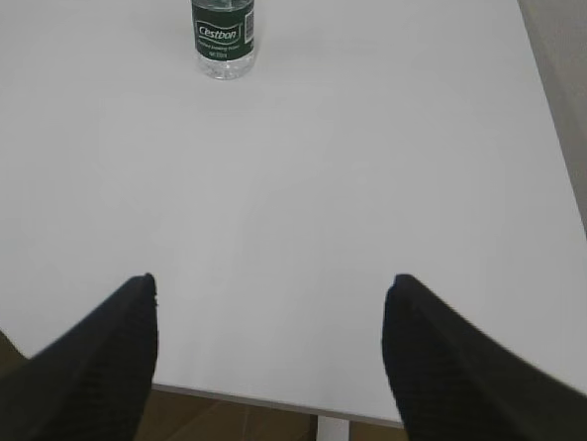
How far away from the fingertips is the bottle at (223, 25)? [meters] 0.371 meters.
